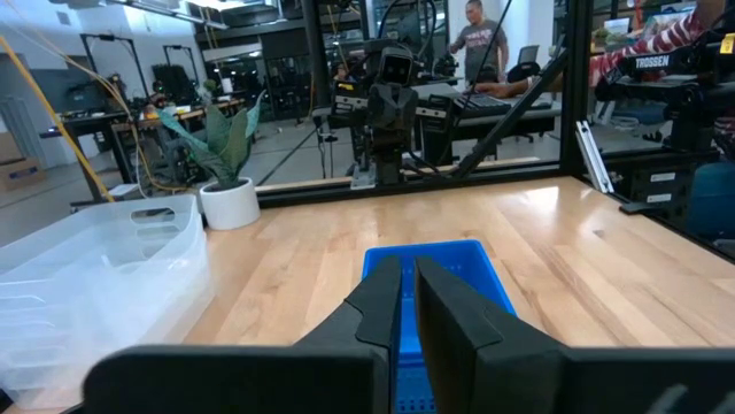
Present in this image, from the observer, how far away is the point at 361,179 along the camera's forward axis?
797 millimetres

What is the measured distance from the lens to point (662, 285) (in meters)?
0.376

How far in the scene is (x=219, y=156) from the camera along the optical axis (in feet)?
2.112

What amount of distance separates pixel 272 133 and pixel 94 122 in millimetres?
1952

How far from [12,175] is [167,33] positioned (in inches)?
107.22

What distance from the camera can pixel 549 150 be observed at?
96.0cm

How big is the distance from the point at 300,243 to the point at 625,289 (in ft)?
1.401

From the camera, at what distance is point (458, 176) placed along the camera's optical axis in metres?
0.751

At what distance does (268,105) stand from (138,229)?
4410mm

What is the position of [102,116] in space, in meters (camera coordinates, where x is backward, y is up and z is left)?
(-3.683, 0.940, 2.680)

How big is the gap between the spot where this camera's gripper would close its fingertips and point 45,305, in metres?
0.305

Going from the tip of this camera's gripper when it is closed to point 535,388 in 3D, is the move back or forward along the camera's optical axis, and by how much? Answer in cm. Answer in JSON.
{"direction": "back", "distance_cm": 6.7}

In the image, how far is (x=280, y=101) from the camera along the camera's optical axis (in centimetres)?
451.2

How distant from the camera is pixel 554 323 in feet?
1.123

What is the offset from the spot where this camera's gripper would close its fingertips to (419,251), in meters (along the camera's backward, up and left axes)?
(-0.259, -0.021, -0.038)

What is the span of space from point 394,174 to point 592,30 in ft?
1.428

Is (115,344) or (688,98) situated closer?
(115,344)

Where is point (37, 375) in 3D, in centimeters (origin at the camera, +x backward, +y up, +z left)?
(-30.6, -13.7, 27.7)

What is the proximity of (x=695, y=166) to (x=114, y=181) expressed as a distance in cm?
509.1

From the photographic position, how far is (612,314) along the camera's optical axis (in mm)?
344

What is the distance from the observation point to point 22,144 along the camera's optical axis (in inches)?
188.09

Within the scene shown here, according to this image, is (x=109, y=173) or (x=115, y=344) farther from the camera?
(x=109, y=173)

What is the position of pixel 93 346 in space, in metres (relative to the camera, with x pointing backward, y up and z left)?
(-0.295, -0.109, 0.222)

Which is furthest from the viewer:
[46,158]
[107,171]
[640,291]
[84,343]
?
[46,158]

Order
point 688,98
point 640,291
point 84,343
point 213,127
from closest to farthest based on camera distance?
1. point 84,343
2. point 640,291
3. point 213,127
4. point 688,98

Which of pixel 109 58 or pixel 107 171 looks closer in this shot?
pixel 109 58

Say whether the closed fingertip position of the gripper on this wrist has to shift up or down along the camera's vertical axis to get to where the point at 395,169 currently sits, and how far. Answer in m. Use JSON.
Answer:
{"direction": "up", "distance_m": 0.102}
